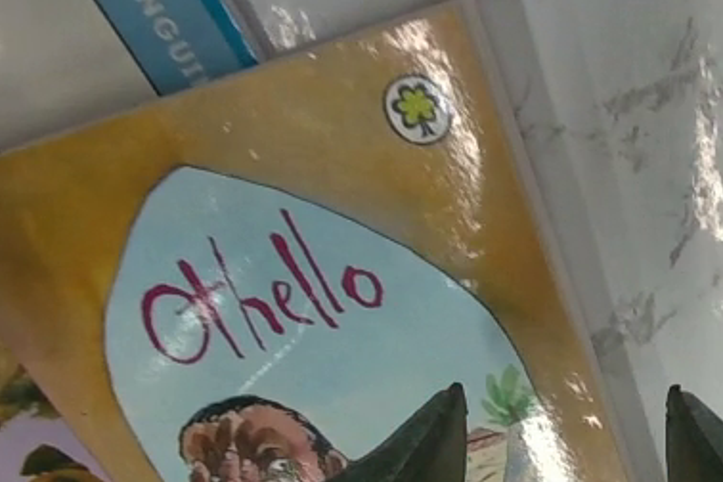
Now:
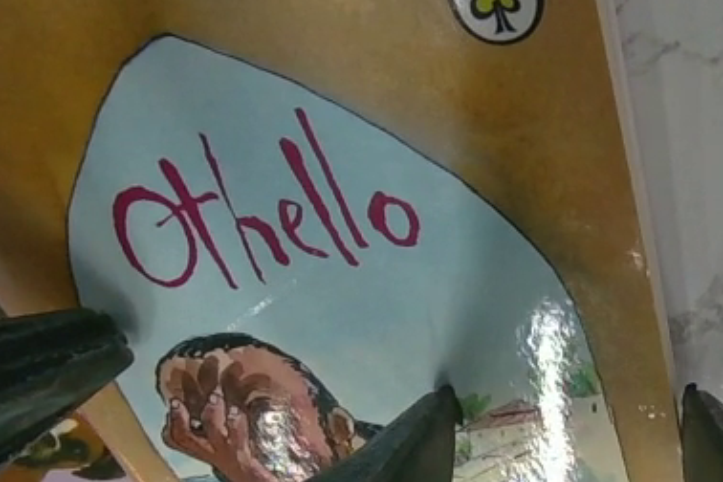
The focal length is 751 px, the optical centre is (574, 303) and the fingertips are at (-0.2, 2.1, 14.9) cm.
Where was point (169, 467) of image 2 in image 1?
out of view
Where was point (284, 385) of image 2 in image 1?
[287, 435]
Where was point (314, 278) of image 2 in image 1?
[304, 342]
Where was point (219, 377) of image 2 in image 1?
[233, 435]
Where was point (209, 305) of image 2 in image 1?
[221, 374]
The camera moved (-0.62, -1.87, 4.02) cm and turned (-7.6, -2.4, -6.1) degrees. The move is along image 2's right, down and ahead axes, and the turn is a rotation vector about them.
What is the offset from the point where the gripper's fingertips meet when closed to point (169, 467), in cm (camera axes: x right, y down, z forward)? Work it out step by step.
In image 1: out of view, so can't triangulate
Depth by eye ≈ 17.0 cm
Right of the camera ≈ -9.3 cm
Down from the camera ≈ 3.8 cm
From the fingertips = (right, down, depth) - fingertips = (-9.3, 3.8, 17.0) - (-0.2, 2.1, 14.9) = (-9.1, 1.7, 2.1) cm
Between the fingers? no
